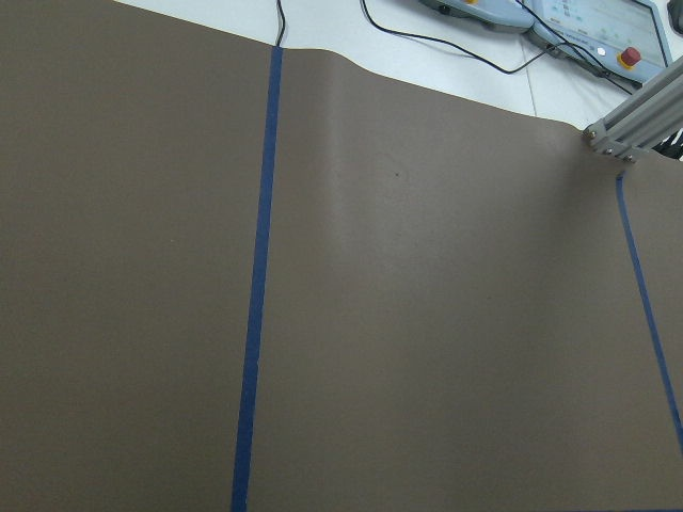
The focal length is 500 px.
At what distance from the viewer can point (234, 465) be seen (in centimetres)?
31.8

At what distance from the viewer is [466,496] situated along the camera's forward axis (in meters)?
0.363

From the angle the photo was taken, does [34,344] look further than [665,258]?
No

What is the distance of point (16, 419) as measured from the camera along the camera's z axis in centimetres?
28.8

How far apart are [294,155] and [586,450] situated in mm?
349

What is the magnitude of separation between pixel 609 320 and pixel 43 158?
504 mm

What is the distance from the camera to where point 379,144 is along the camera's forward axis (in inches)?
18.26

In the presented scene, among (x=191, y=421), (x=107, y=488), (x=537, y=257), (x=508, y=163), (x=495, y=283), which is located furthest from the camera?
(x=508, y=163)

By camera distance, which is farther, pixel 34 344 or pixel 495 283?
pixel 495 283

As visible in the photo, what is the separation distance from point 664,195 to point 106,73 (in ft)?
1.982

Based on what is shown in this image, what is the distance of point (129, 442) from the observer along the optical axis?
0.995 ft

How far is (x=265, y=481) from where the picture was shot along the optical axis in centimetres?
32.1

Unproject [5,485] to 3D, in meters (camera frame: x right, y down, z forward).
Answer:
(-0.188, 0.127, 0.275)

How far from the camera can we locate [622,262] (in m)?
0.515

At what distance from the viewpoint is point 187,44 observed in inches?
17.05

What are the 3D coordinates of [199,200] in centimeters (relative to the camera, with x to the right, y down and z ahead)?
(-11.0, -4.5, 38.1)

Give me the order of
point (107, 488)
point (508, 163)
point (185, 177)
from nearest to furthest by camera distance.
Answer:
point (107, 488), point (185, 177), point (508, 163)

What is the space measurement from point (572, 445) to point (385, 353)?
178mm

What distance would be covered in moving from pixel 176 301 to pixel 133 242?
0.052 meters

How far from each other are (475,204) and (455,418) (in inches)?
7.99

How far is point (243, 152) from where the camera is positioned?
1.347 ft

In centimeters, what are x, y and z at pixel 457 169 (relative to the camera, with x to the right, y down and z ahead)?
(11.3, -8.8, 48.6)

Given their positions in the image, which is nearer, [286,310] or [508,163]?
[286,310]
